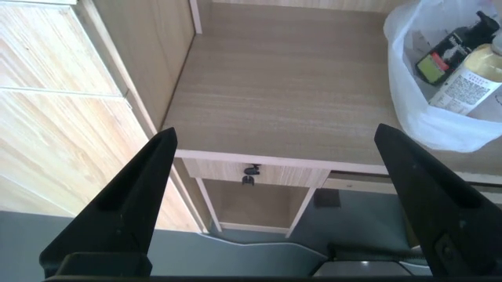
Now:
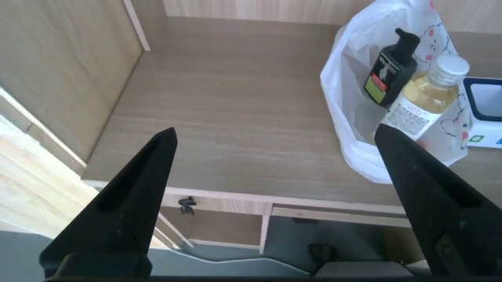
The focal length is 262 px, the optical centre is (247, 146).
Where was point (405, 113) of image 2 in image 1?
[465, 83]
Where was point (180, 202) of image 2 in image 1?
[245, 171]
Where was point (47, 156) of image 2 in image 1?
[132, 123]
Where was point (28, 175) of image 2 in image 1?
[102, 145]
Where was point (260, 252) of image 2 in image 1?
[287, 236]
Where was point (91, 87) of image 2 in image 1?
[163, 62]
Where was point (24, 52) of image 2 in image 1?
[129, 21]
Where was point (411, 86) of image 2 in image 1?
[473, 58]
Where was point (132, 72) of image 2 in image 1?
[188, 53]
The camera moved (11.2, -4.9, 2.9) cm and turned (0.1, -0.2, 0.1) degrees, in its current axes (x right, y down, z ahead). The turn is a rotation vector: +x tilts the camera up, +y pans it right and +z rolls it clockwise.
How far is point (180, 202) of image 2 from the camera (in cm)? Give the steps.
Match in image 1: (245, 171)
Lens distortion: small
Without the rotation = (245, 171) rotated by (-0.1, 0.2, -0.1) degrees = (246, 171)
Shift in x = 246 - 180 = 66 px
Pixels from centre = 246 - 247 = -1 px
Depth = (focal length * move right - pixels from centre * move ahead) / shift = (262 * 11.2 - (-1) * 2.9) / 66 = (2934.4 - (-2.9)) / 66 = 2937.3 / 66 = 44.5 cm
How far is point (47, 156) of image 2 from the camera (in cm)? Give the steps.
Match in image 1: (132, 123)
Lens distortion: small
Without the rotation = (132, 123) rotated by (-0.1, 0.2, -0.1) degrees = (133, 124)
Shift in x = 133 - 47 = 86 px
Pixels from centre = 133 - 247 = -114 px
Depth = (focal length * move right - pixels from centre * move ahead) / shift = (262 * 11.2 - (-114) * 2.9) / 86 = (2934.4 - (-330.6)) / 86 = 3265 / 86 = 38.0 cm
